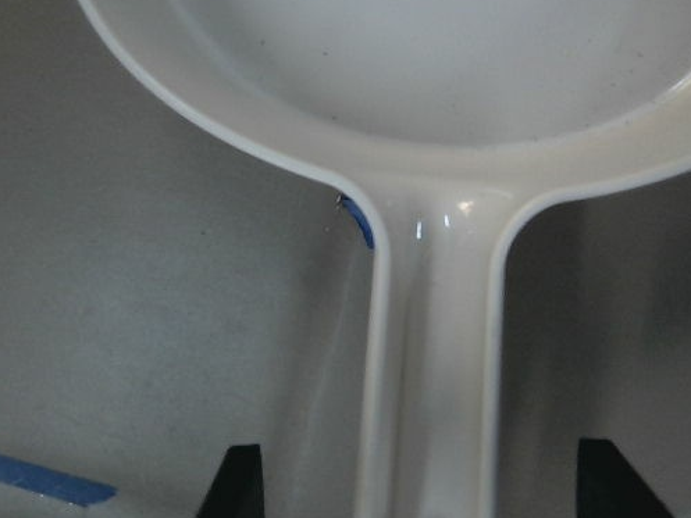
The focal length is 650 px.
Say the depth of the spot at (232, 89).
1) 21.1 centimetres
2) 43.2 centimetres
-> 1) 21.1 centimetres
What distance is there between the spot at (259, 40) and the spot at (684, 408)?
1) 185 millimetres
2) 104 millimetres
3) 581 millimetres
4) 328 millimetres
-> 1) 185 millimetres
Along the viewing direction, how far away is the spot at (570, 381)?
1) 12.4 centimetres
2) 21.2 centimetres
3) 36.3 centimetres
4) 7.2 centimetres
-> 2) 21.2 centimetres
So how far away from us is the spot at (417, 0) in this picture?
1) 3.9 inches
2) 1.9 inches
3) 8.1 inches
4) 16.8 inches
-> 3) 8.1 inches
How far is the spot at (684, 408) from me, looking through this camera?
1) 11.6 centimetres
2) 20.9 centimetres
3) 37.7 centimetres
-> 2) 20.9 centimetres
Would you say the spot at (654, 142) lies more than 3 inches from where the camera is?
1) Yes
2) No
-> 1) Yes
